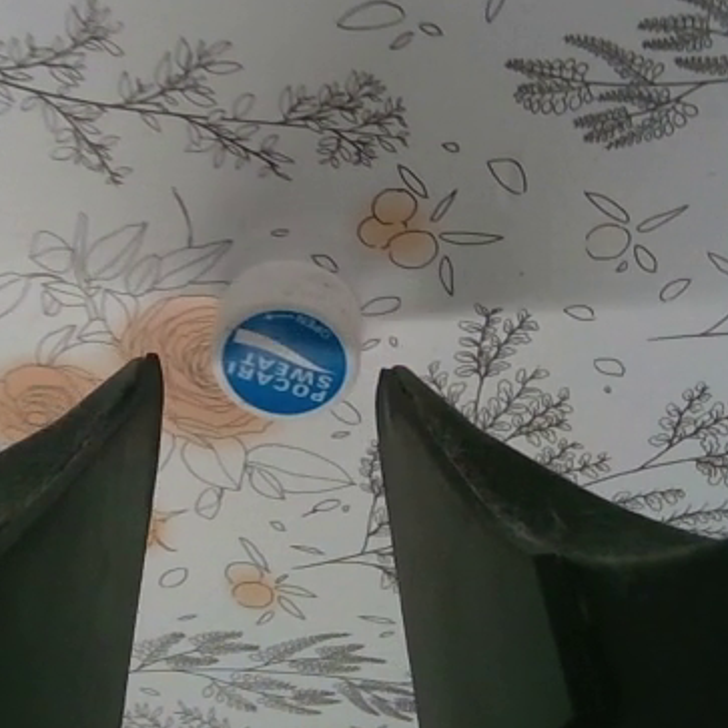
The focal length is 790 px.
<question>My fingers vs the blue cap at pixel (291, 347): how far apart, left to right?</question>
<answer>5 millimetres to the right, more or less.</answer>
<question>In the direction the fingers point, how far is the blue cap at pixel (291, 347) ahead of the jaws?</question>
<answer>Approx. 5 millimetres.</answer>
